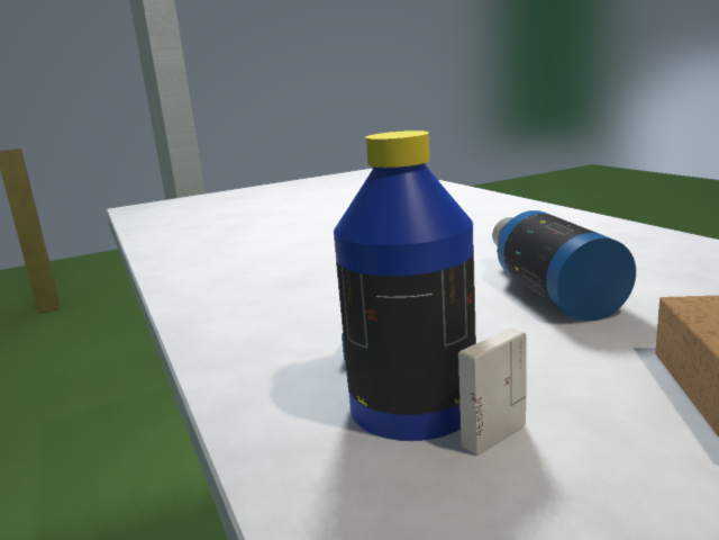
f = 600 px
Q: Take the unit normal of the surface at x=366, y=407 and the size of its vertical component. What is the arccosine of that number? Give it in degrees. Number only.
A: 89
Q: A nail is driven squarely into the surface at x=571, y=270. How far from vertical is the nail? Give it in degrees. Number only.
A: 90
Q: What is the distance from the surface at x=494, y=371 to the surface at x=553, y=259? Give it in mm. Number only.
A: 159
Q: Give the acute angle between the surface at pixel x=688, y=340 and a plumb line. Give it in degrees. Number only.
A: 0
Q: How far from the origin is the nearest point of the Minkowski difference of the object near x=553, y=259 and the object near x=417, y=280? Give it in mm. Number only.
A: 102
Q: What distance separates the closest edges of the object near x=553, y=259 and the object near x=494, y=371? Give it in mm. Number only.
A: 121
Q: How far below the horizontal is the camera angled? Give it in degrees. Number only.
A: 18
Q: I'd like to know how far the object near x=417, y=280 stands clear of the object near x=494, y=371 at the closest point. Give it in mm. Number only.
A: 11
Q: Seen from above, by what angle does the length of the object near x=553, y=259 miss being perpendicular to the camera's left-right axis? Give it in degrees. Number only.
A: 11
